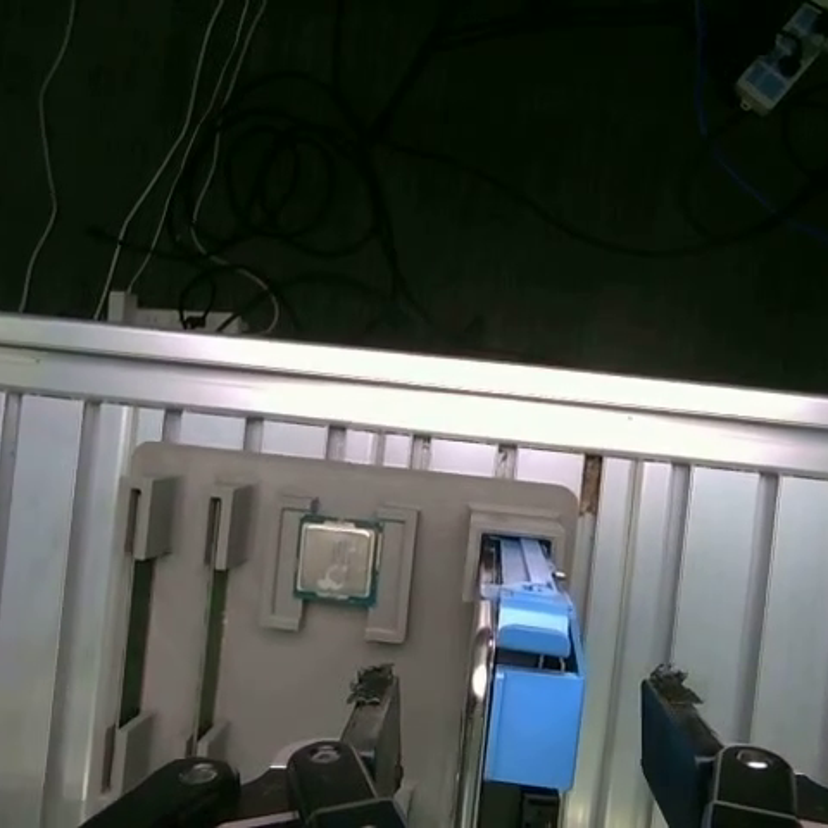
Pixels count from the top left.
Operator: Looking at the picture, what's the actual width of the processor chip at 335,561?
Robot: 3.6 cm.
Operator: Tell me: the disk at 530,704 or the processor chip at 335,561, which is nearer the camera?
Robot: The disk.
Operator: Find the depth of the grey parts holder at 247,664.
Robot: 31.3 cm.
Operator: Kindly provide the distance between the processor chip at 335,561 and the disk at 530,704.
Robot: 15.9 cm.
